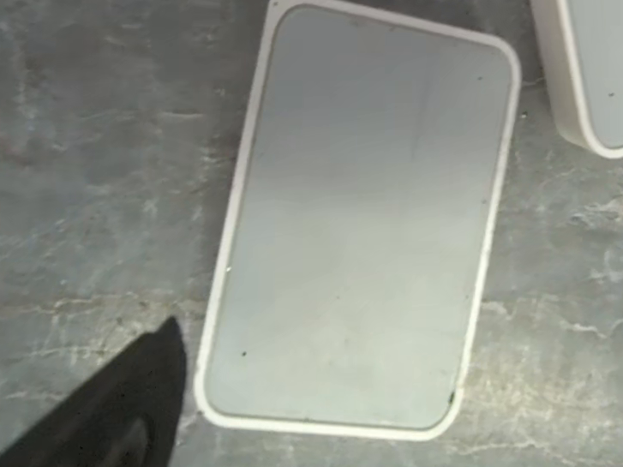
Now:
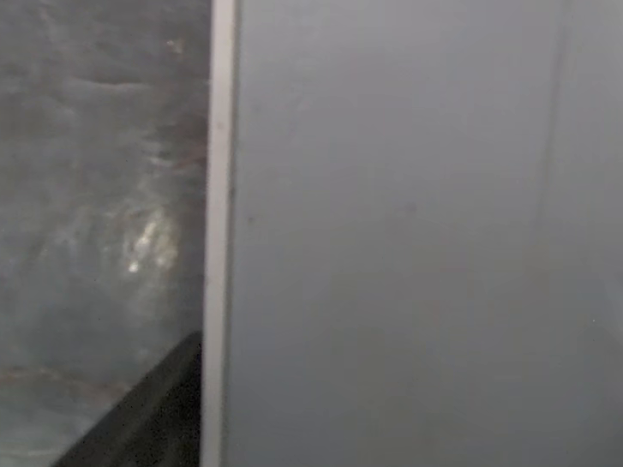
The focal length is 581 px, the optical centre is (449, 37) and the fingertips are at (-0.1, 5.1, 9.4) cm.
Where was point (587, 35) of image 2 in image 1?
[438, 76]
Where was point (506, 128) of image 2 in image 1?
[399, 123]
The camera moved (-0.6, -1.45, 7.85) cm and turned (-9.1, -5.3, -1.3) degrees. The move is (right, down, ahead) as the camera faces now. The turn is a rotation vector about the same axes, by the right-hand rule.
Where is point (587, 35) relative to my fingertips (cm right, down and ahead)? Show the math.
Same point in image 1: (438, 76)
Lens distortion: small
Corrected for the turn = (438, 76) rotated by (9.1, 5.3, 1.3) degrees = (492, -16)
Disparity in x = 492 - 587 = -95 px
Pixels from centre = 492 - 449 = 43 px
Depth = (focal length * move right - pixels from centre * move ahead) / disparity = (581 * (-0.6) - 43 * 7.85) / (-95) = (-348.6 - 337.55) / (-95) = -686.15 / (-95) = 7.2 cm
Right of the camera = (x - centre x) * depth / focal length = (587 - 449) * 7.2 / 581 = 1.7 cm
Down from the camera = (y - centre y) * depth / focal length = (35 - 37) * 7.2 / 581 = 0.0 cm
From the fingertips = (right, down, depth) - fingertips = (1.7, 0.0, 7.2) - (-0.1, 5.1, 9.4) = (1.8, -5.1, -2.2) cm
Would the fingertips close on that exact spot? no
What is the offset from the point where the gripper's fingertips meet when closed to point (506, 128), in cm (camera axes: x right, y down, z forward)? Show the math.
Same point in image 1: (399, 123)
Lens distortion: small
Corrected for the turn = (399, 123) rotated by (9.1, 5.3, 1.3) degrees = (452, 29)
Disparity in y = 29 - 128 = -99 px
Pixels from centre = 29 - 37 = -8 px
Depth = (focal length * move down - pixels from centre * move ahead) / disparity = (581 * (-1.45) - (-8) * 7.85) / (-99) = (-842.45 - (-62.8)) / (-99) = -779.65 / (-99) = 7.9 cm
Right of the camera = (x - centre x) * depth / focal length = (506 - 449) * 7.9 / 581 = 0.8 cm
Down from the camera = (y - centre y) * depth / focal length = (128 - 37) * 7.9 / 581 = 1.2 cm
From the fingertips = (right, down, depth) - fingertips = (0.8, 1.2, 7.9) - (-0.1, 5.1, 9.4) = (0.9, -3.9, -1.5) cm
Would the fingertips close on that exact spot? no
